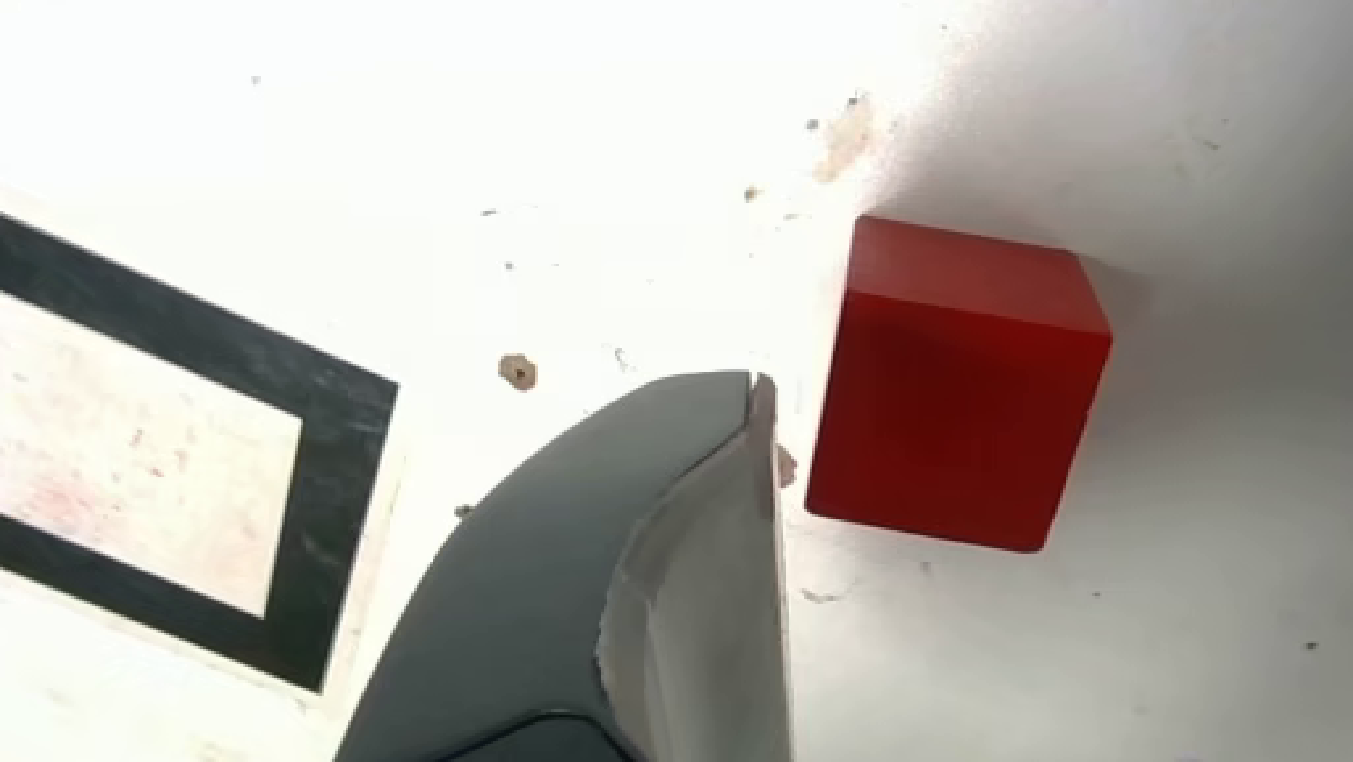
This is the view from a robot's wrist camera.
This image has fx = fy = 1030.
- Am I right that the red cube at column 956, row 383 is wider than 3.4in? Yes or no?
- no
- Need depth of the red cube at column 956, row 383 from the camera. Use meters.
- 0.156m
